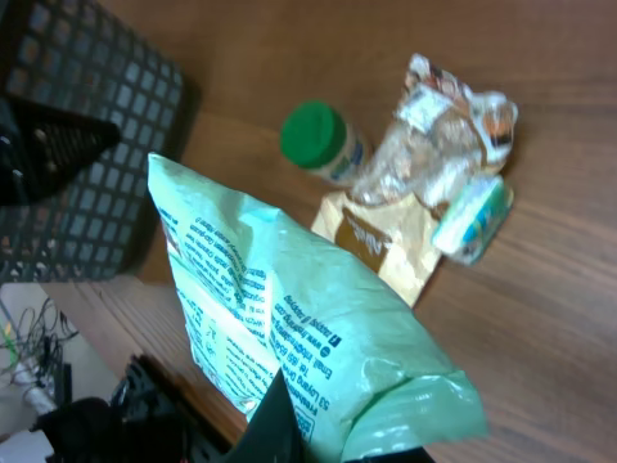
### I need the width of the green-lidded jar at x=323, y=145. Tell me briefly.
Somewhere near 6.0 cm.

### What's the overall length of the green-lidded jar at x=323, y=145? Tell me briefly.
Looks like 8.9 cm.

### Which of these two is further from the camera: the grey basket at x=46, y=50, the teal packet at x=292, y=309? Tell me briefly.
The grey basket is deeper.

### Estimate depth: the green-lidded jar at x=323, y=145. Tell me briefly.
I'd estimate 39.0 cm.

